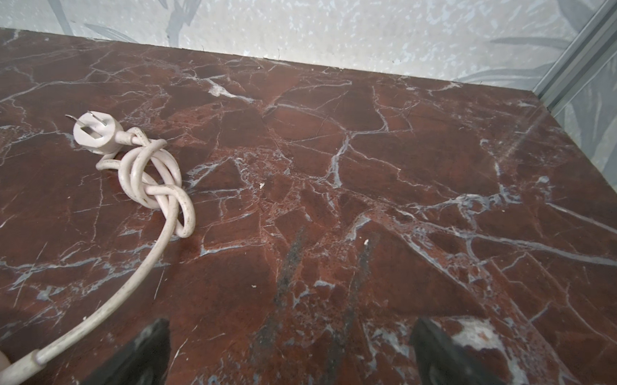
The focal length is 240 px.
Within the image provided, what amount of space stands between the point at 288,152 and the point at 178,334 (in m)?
0.17

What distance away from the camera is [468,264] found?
0.20m

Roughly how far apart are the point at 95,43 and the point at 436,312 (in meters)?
0.56

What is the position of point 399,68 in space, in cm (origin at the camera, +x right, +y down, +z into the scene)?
(14.4, -18.8, 40.4)

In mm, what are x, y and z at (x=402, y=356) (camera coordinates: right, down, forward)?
(57, 94, 156)

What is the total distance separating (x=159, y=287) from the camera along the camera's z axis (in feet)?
0.53

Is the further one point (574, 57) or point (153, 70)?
point (574, 57)

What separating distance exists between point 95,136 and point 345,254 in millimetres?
243

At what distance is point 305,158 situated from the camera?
0.25 meters

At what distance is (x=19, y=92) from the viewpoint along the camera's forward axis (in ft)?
0.90

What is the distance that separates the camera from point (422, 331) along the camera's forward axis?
0.09 metres

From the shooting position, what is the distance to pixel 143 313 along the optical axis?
15.0 centimetres

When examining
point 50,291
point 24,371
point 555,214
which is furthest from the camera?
point 555,214

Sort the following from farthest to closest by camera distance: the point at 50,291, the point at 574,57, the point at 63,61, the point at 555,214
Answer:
1. the point at 574,57
2. the point at 63,61
3. the point at 555,214
4. the point at 50,291

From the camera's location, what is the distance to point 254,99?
30.7cm

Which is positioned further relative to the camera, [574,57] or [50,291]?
[574,57]

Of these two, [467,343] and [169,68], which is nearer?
[467,343]

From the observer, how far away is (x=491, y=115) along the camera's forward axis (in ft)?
1.09

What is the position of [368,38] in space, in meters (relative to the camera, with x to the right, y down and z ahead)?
(0.090, -0.222, 0.381)

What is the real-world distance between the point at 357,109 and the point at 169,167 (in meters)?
0.23

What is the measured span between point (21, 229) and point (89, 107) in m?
0.16

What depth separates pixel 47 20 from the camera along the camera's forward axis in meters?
0.40

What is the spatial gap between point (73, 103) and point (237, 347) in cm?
33.0
